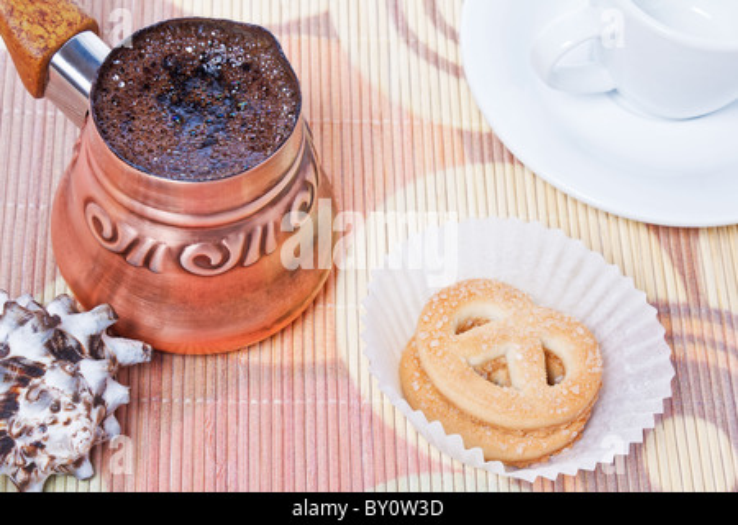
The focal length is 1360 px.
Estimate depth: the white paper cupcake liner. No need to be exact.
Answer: 0.40 m
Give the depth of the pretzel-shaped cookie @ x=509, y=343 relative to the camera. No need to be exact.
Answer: 0.37 m
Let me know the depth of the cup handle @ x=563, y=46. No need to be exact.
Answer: 0.38 m
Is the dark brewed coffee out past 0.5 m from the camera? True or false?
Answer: False
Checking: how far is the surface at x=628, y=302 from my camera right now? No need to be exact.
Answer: 0.39 m
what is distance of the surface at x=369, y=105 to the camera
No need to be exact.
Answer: 0.43 m
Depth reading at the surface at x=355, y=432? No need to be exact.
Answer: 0.38 m
